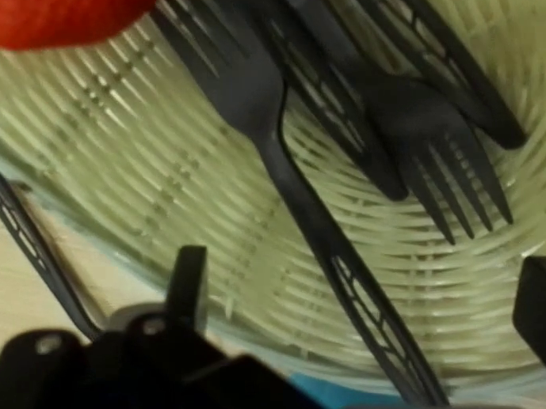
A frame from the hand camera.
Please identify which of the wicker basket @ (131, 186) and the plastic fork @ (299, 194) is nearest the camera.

the plastic fork

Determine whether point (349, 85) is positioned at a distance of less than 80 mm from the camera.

no

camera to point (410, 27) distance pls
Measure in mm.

165 mm

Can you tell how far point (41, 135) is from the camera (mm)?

181 mm

